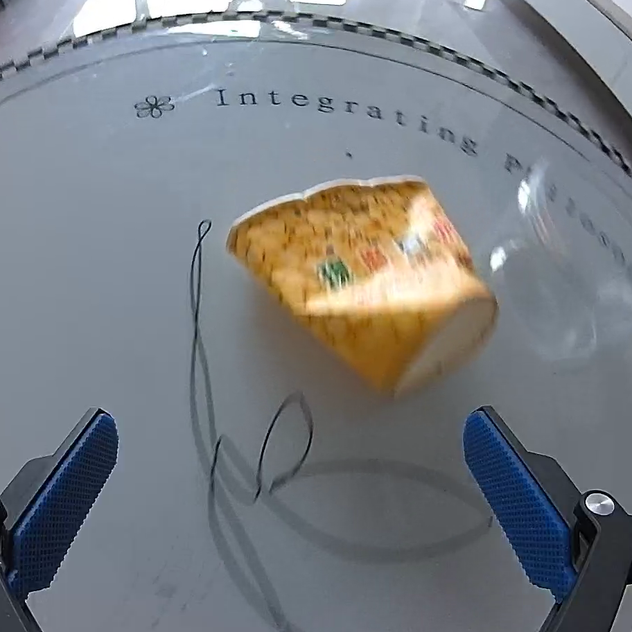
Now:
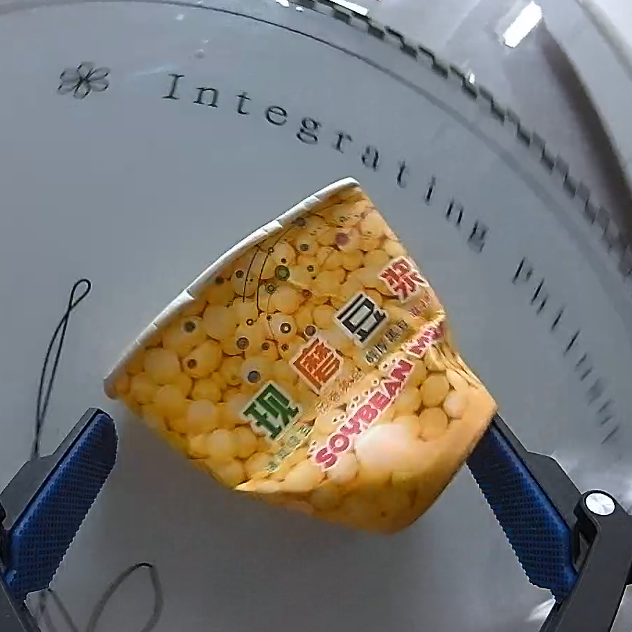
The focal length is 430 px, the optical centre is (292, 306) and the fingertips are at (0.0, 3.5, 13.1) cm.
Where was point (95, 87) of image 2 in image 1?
[165, 109]
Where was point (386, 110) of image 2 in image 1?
[377, 80]
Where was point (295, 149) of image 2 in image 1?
[322, 119]
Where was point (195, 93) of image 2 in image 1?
[238, 98]
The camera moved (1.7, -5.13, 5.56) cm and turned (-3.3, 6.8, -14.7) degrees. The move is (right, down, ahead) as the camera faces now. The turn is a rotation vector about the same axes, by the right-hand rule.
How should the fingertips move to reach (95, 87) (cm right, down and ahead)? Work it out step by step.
In image 1: (165, 109)
Lens distortion: too large to triangulate
Estimated depth ≈ 14.8 cm
Right of the camera ≈ -8.2 cm
Down from the camera ≈ -9.1 cm
From the fingertips = (right, down, depth) − fingertips = (-8.2, -9.1, 14.8) − (0.0, 3.5, 13.1) = (-8.2, -12.6, 1.7) cm
Between the fingers? no
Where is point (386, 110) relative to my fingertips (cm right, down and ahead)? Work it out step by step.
In image 1: (377, 80)
Lens distortion: too large to triangulate
Estimated depth ≈ 19.7 cm
Right of the camera ≈ 4.7 cm
Down from the camera ≈ -9.9 cm
From the fingertips = (right, down, depth) − fingertips = (4.7, -9.9, 19.7) − (0.0, 3.5, 13.1) = (4.7, -13.4, 6.6) cm
Between the fingers? no
